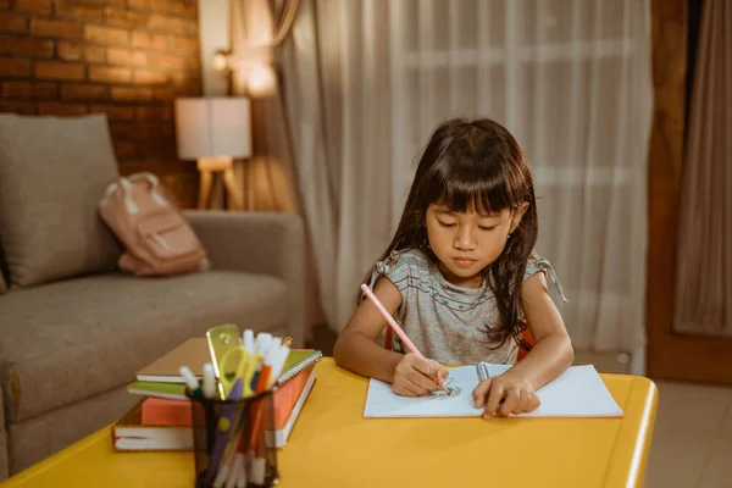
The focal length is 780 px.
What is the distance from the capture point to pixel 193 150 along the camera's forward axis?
3244 millimetres

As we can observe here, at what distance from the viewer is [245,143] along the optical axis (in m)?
3.35

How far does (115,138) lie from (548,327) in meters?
2.41

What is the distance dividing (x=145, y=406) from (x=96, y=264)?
1.75m

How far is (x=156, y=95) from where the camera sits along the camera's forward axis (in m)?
3.41

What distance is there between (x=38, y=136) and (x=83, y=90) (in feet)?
2.09

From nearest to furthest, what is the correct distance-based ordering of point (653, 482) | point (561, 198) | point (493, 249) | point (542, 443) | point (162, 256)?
point (542, 443) < point (493, 249) < point (653, 482) < point (162, 256) < point (561, 198)

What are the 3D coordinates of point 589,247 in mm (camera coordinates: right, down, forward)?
(839, 11, 2914)

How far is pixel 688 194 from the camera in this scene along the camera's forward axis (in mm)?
2699

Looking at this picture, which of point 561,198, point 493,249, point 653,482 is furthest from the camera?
point 561,198

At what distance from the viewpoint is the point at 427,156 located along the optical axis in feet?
4.43

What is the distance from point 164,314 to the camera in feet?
7.01

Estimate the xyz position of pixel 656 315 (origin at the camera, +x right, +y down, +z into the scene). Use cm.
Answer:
(107, 26, 286)

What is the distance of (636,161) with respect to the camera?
278cm

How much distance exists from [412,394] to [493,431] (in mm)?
149

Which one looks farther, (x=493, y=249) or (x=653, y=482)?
(x=653, y=482)

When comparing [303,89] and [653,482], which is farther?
[303,89]

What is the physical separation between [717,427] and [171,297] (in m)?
1.71

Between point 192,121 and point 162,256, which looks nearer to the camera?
point 162,256

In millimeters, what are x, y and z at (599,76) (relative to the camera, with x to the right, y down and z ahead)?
(850, -610, 2828)

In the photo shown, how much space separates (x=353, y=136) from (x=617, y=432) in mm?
2528

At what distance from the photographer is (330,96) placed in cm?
340

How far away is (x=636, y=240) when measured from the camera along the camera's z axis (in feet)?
9.23
